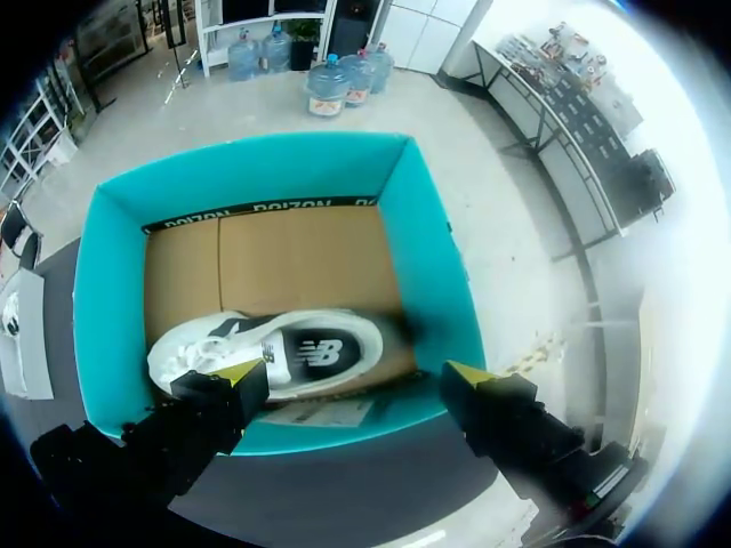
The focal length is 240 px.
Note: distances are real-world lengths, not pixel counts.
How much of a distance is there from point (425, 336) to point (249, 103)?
2.01 metres

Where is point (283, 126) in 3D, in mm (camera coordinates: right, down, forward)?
(-506, -1028, 1362)

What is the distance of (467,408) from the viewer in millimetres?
76

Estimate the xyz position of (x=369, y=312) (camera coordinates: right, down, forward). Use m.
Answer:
(0.016, 0.049, 0.334)

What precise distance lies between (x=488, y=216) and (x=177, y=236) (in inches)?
68.50

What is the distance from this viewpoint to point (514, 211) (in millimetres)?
1585

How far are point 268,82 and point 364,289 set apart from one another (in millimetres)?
2184

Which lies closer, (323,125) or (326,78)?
(326,78)

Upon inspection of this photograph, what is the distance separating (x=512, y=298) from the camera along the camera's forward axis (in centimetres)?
136.2

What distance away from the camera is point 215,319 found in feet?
0.84

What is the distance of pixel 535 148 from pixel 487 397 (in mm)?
2881

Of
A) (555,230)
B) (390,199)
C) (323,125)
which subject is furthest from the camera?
(555,230)

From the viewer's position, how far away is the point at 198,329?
229 mm

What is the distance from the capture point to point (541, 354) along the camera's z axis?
131.2 centimetres

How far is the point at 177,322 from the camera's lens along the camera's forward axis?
270 mm

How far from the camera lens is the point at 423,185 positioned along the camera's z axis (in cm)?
24.5

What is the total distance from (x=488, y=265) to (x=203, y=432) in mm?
1602

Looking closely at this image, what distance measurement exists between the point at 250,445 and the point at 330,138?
0.30m

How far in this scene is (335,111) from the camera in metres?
1.38

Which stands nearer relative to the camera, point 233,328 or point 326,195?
point 233,328

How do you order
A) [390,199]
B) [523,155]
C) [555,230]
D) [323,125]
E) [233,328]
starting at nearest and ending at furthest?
1. [233,328]
2. [390,199]
3. [323,125]
4. [555,230]
5. [523,155]

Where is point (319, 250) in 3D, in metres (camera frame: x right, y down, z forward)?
(-0.056, -0.037, 0.342)

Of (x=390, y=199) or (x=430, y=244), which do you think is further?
(x=390, y=199)
